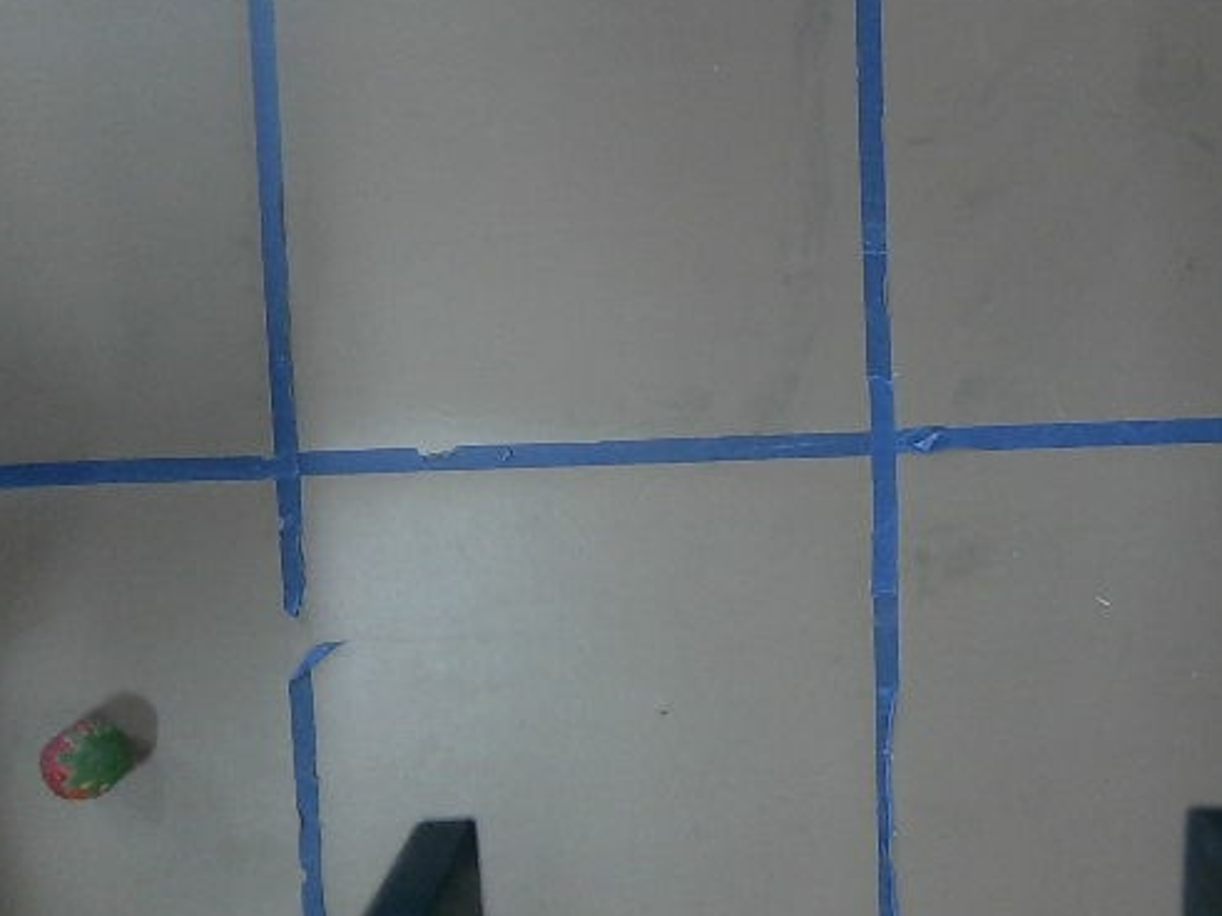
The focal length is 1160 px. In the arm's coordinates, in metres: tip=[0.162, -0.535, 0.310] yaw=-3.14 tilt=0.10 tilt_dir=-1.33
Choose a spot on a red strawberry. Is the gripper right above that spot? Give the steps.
Red strawberry: at (90, 755)
Where the gripper would land: (794, 557)
Offset right in the image ≈ -0.289 m
Offset up in the image ≈ -0.076 m
Image right, in the arm's axes = (cos(yaw), sin(yaw)) = (cos(-3.14), sin(-3.14)) = (-1.000, -0.002)
Image up, in the arm's axes = (-sin(yaw), cos(yaw)) = (0.002, -1.000)
Move = offset right × image right + offset up × image up = -0.289 × (-1.000, -0.002) + (-0.076) × (0.002, -1.000) = (0.289, 0.077) m
Goal = tip + move = (0.162, -0.535) + (0.289, 0.077) = (0.451, -0.458) m
Length of the move = √(0.289² + 0.077²) = 0.299 m
Lined up (within 0.02 m)? 0.299 ≥ 0.02, so no
